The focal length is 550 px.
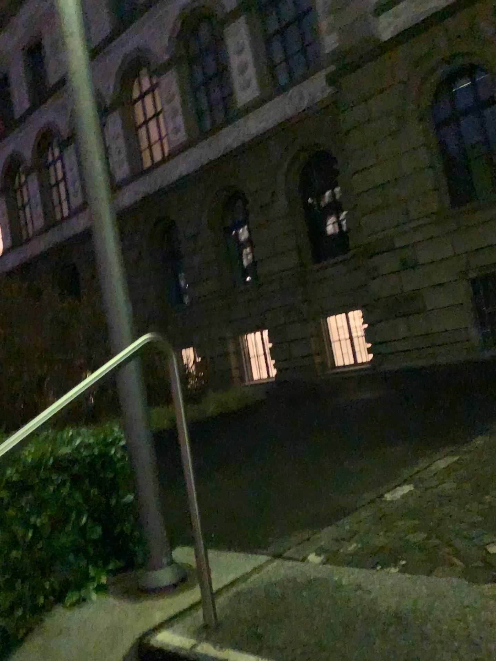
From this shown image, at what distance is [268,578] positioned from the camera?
214cm

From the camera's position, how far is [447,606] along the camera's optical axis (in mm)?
1670

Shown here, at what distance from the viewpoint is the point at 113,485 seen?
2578 mm

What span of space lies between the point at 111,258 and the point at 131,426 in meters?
0.72

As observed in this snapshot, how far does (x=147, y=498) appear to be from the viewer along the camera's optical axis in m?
2.34

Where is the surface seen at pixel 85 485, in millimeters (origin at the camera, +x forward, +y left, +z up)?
(2506, 736, -739)

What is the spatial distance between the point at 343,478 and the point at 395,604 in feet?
5.95

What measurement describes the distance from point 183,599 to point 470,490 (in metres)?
1.49

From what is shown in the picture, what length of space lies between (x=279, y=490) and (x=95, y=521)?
143 cm

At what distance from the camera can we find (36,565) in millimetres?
2246

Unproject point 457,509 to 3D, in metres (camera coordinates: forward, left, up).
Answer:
(2.49, -0.95, -0.84)

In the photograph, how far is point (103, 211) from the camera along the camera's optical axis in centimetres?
232

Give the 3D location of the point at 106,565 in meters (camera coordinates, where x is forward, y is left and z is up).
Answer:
(2.47, 0.63, -1.09)

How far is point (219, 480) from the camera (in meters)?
4.32

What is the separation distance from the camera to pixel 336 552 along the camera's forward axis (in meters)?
2.27

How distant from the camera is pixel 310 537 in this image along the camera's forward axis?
2533 mm
